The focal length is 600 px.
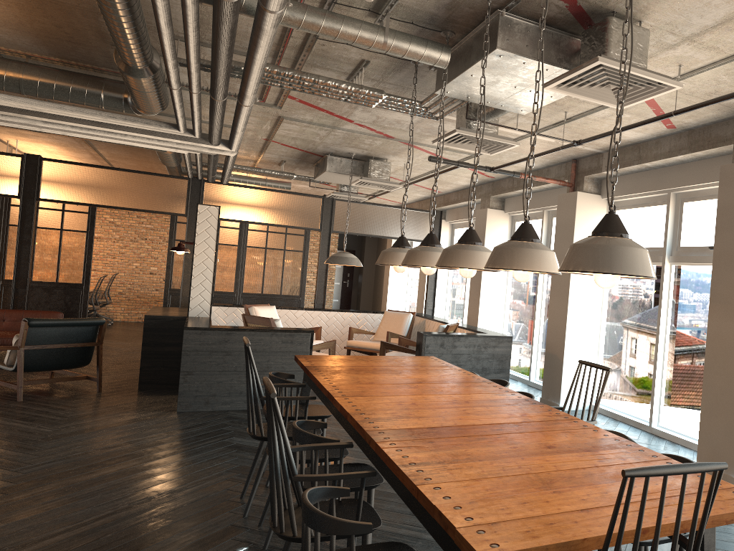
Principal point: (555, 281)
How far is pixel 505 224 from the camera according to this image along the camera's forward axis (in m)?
9.86

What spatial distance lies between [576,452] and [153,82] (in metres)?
4.28

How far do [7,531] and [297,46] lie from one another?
341cm

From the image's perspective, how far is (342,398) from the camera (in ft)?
10.8

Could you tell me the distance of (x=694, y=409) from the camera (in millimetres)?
6046

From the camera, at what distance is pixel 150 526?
3302 millimetres

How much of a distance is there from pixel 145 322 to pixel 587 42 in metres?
5.88

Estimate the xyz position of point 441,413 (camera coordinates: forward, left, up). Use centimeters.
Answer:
(312, 60, -69)

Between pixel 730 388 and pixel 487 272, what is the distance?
552 centimetres

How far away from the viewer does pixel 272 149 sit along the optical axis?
8405 millimetres

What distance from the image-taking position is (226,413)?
5.84 meters

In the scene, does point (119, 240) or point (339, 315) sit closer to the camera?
point (339, 315)

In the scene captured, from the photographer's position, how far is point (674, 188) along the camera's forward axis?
6.31 metres

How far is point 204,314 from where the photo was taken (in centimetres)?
684

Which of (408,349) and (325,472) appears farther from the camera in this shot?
(408,349)

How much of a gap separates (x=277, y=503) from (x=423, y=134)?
17.0 feet

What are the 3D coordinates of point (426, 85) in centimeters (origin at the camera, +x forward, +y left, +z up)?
(504, 110, 165)

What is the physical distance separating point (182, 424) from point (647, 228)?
5.06 meters

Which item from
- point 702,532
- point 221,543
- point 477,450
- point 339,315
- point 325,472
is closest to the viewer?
point 702,532

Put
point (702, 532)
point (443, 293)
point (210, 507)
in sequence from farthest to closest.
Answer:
point (443, 293), point (210, 507), point (702, 532)

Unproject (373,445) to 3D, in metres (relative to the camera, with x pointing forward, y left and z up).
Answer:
(2.53, 0.77, -0.69)

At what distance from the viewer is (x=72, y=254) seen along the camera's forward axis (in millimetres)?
9425

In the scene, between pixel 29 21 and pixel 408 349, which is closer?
pixel 29 21
